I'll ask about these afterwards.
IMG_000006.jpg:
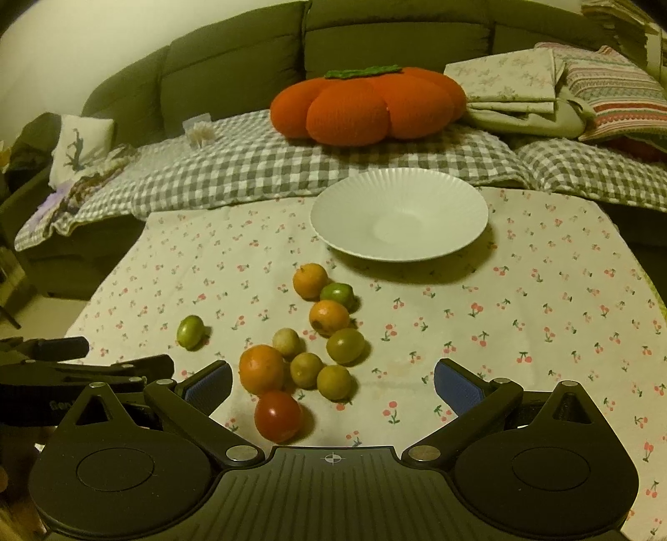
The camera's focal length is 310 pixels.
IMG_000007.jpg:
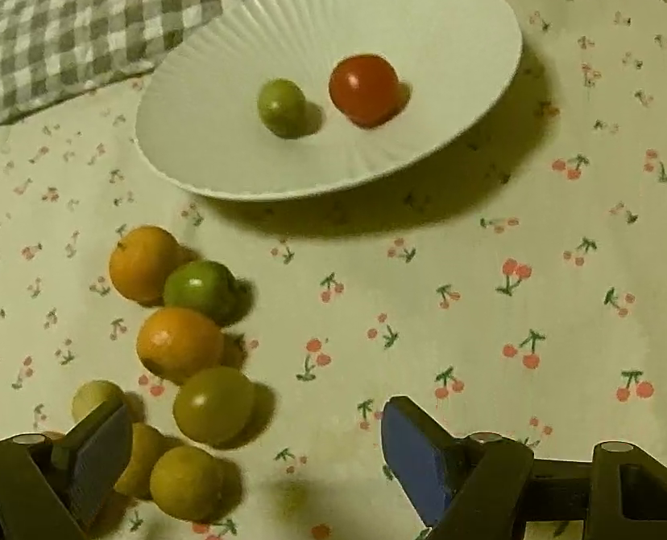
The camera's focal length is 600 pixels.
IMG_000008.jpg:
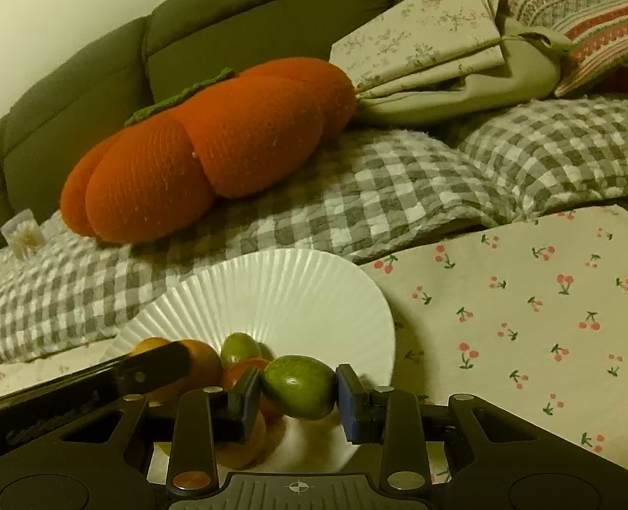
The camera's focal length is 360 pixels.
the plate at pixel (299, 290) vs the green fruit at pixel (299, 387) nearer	green fruit
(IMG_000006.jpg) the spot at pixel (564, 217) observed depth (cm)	34.0
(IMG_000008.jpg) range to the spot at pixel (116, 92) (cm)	72.4
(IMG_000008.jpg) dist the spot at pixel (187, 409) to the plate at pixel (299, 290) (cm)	16.6
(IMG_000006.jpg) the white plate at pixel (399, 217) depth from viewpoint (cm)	39.2
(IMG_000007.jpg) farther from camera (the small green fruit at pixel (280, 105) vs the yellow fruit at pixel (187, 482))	small green fruit
